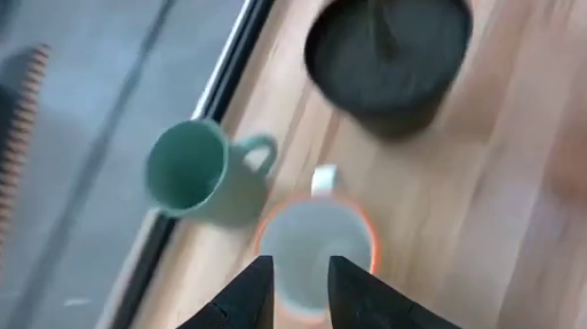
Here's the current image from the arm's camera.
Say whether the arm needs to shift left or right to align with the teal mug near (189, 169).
left

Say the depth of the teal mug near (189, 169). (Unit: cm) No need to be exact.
36

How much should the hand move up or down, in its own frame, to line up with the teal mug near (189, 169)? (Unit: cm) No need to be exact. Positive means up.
-3

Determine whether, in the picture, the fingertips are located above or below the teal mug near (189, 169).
below

